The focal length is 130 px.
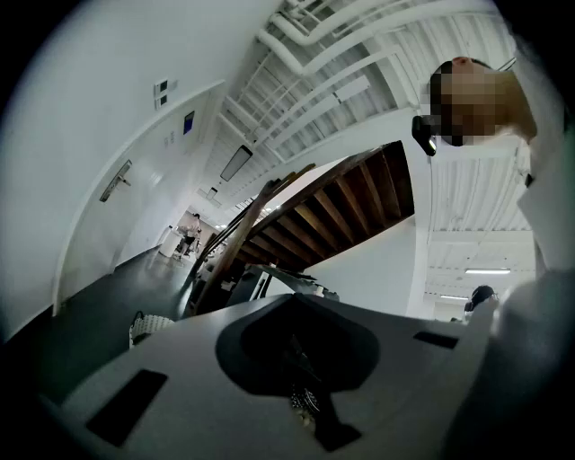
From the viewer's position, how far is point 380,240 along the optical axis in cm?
175.4

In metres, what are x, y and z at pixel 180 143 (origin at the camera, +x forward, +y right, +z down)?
(1.020, -1.135, -0.880)

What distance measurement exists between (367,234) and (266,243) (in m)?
1.521

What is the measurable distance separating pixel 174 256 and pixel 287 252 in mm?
3676

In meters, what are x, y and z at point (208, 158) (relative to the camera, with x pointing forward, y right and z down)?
(2.532, -1.807, -1.556)

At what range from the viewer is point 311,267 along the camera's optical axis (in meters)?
2.343

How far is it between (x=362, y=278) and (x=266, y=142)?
2140 millimetres

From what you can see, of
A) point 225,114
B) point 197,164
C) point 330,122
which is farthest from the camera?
point 197,164

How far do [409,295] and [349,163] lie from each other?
1.610 metres

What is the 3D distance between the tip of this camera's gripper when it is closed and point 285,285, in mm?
893

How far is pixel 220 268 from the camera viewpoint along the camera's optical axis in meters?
1.587

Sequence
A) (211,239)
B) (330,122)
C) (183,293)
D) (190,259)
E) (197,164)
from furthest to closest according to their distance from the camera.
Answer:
(190,259)
(211,239)
(197,164)
(183,293)
(330,122)

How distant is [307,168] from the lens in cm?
155.2

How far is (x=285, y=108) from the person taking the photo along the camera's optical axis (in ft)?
3.915

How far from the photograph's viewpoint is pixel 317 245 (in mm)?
2073

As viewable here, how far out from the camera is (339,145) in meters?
1.181

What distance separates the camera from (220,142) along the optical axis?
6.564 feet

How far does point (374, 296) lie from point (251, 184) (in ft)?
9.455

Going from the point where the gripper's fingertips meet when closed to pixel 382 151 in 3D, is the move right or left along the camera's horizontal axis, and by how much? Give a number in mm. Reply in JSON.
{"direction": "right", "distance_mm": 864}

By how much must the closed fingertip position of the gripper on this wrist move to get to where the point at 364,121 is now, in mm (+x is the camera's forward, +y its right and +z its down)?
(769, 615, -958)

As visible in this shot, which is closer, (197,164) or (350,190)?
(350,190)

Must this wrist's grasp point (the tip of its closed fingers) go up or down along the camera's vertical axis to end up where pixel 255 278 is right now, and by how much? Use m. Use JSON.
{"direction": "down", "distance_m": 0.363}

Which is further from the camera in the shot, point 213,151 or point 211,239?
point 211,239

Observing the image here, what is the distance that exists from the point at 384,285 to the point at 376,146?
1.563 metres

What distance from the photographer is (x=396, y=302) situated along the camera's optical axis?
47.78 inches

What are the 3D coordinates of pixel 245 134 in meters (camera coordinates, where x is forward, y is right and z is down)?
(1.474, -0.571, -1.206)

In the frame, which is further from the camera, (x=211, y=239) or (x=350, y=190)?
(x=211, y=239)
